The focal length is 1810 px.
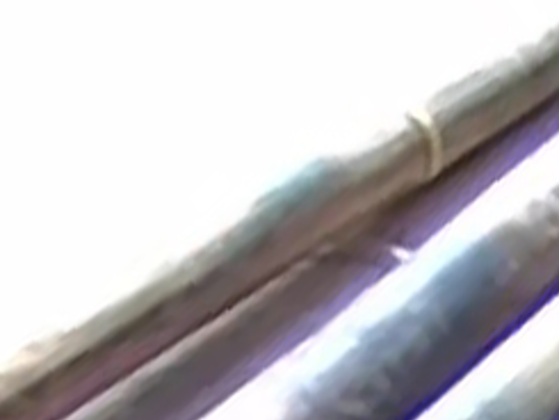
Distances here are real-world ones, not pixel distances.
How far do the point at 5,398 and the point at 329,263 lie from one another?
0.303m

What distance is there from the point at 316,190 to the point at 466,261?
0.435ft

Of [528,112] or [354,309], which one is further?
[528,112]

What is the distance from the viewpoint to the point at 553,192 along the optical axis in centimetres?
107.6

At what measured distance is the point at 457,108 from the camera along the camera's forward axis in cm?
120.1

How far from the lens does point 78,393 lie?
3.149ft

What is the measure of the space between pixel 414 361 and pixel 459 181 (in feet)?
1.088

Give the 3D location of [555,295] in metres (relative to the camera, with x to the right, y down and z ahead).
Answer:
(0.150, 0.047, 0.983)

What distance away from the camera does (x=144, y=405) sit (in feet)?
3.243

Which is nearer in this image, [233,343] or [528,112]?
[233,343]

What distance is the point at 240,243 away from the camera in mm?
1057

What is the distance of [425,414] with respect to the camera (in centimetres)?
88.9

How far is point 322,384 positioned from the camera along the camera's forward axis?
896 millimetres

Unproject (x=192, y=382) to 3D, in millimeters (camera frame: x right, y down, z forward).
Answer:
(-47, 94, 1007)

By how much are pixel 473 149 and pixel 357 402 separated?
382mm

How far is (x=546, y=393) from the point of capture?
3.011 feet

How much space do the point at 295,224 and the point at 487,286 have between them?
0.481ft

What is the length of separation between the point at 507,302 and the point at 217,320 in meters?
0.172

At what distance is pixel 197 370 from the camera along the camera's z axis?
101.4cm

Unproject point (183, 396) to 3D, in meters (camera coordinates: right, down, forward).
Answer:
(-0.052, 0.101, 0.998)
